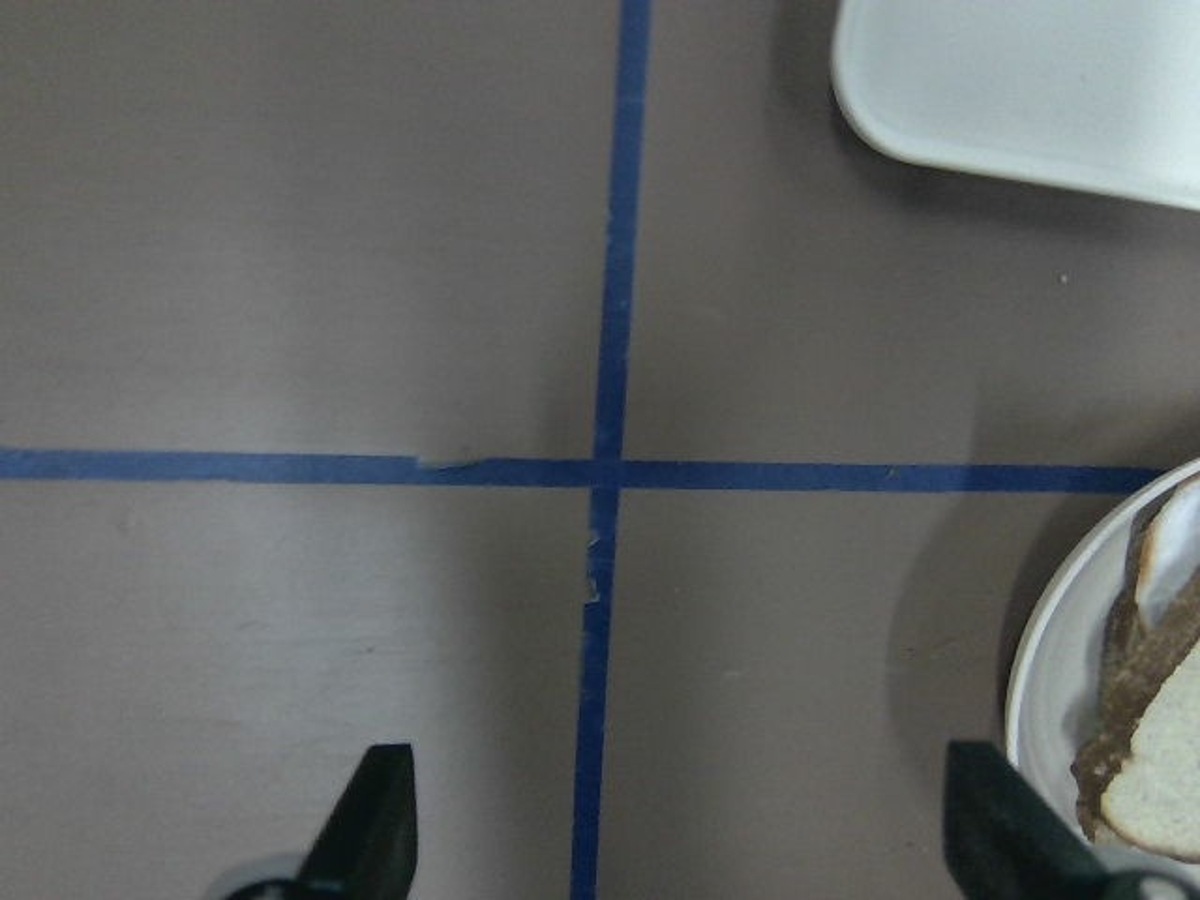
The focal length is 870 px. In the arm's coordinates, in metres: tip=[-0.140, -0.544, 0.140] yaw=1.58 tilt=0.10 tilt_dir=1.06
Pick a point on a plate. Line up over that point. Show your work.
Plate: at (1056, 670)
Spot straight below the gripper: (606, 551)
Error right in the image ~ 0.165 m
Error up in the image ~ -0.051 m
Image right, in the arm's axes = (cos(yaw), sin(yaw)) = (cos(1.58), sin(1.58)) = (-0.009, 1.000)
Image up, in the arm's axes = (-sin(yaw), cos(yaw)) = (-1.000, -0.009)
Move = error right * image right + error up * image up = 0.165 * (-0.009, 1.000) + (-0.051) * (-1.000, -0.009) = (0.050, 0.165) m
Goal = tip + move = (-0.140, -0.544) + (0.050, 0.165) = (-0.090, -0.379) m
Length of the move = sqrt(0.050**2 + 0.165**2) = 0.172 m
Already lined up (within 0.02 m)? 0.172 >= 0.02, so no
